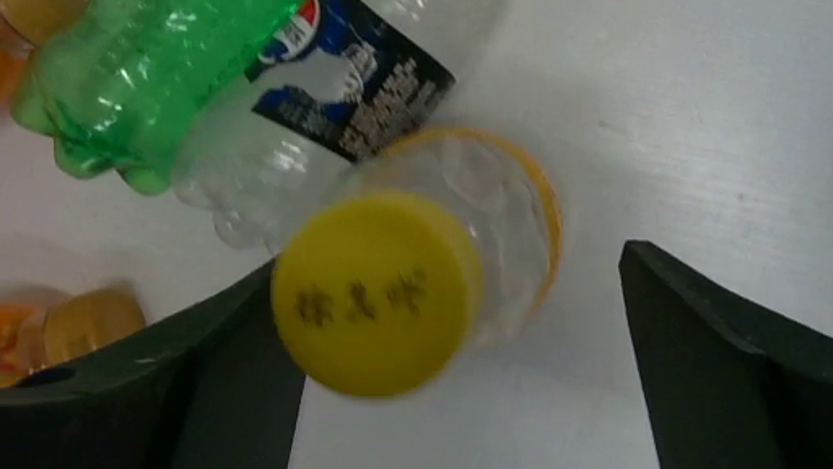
Query: How wide do my fingers need to spread to hold the black label at (347,80), in m?
Result: The black label at (347,80): about 0.049 meters.
Query: I'd like the distance from the camera to the black label at (347,80). Answer in m.
Result: About 0.187 meters from the camera.
